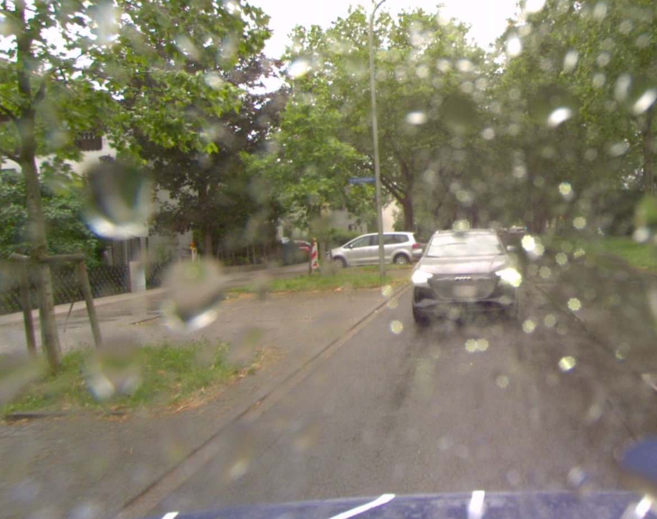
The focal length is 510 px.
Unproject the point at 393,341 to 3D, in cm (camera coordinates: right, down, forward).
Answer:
(108, 129, 811)

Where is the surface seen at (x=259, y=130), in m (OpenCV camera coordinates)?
(-2.49, -5.29, 22.45)

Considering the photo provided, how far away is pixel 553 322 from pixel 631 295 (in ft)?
12.1

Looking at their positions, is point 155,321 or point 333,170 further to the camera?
point 333,170

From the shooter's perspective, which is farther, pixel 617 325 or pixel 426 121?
pixel 426 121

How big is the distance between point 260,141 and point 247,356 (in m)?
17.7

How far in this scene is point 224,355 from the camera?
7.41 meters

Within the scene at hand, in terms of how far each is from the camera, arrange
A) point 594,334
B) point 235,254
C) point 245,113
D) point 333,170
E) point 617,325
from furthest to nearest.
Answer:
point 235,254
point 245,113
point 333,170
point 617,325
point 594,334

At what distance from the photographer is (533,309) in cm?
968

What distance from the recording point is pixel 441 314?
8.13 m

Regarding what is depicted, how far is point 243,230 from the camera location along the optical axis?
25301 mm

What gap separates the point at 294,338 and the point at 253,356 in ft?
4.16

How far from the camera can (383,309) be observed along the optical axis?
460 inches

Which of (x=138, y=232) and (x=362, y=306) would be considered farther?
(x=138, y=232)

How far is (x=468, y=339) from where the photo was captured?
25.8ft

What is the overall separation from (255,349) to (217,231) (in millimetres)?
17780

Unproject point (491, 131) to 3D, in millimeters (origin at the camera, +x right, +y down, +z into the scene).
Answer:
(10903, -8639, 32722)

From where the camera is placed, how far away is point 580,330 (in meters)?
7.39

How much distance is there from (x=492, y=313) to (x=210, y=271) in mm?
18174

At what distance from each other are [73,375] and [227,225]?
58.2 ft

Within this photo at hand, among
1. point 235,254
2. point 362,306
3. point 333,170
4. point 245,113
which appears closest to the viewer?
point 362,306

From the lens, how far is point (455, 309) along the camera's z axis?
8058mm

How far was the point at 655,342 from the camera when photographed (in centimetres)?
617
